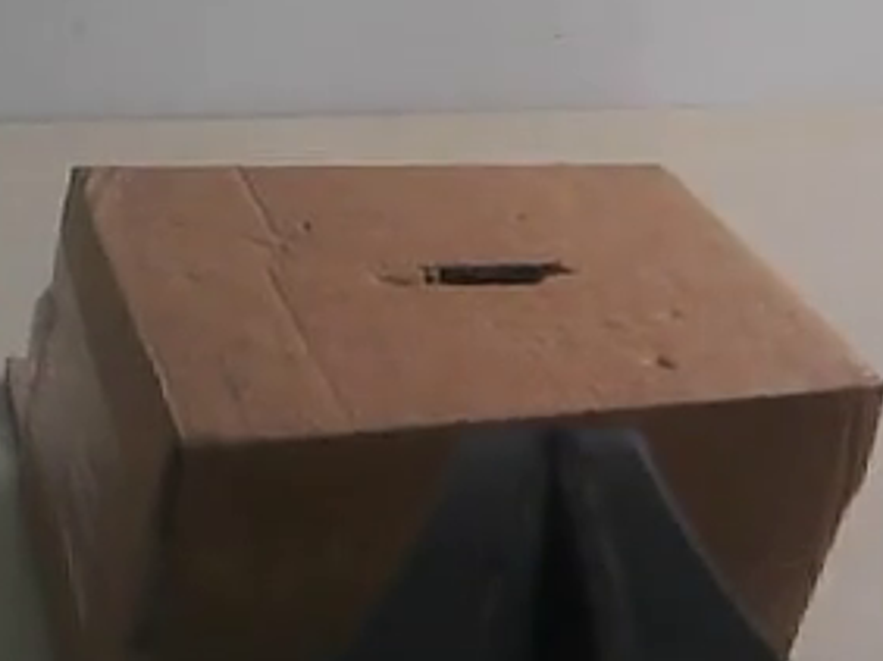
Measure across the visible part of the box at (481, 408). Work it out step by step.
Real size ≈ 22.5 cm
Edges: (26, 510), (830, 331)
Apparent size = √((830 - 26)² + (510 - 331)²) = 824 px
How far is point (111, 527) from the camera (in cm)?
35.6
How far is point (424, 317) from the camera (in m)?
0.390
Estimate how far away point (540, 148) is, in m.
0.768
